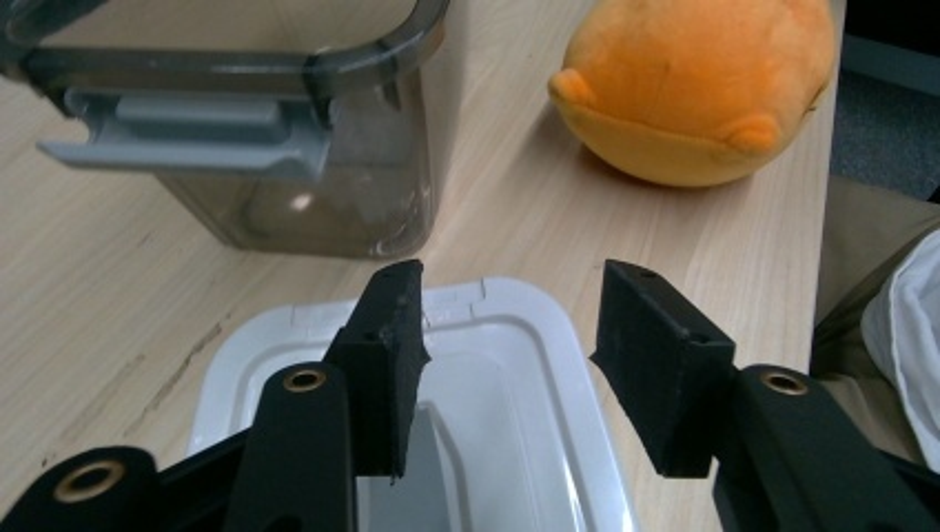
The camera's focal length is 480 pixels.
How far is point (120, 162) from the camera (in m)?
0.151
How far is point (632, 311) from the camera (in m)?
0.090
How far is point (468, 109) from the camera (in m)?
0.328
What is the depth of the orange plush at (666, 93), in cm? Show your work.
True size ≈ 12.3 cm
Edges: (550, 93), (819, 93)
Size in pixels = 819 - 550 = 269 px
Depth = focal length × true size / size in pixels = 480 × 12.3 / 269 = 21.9 cm
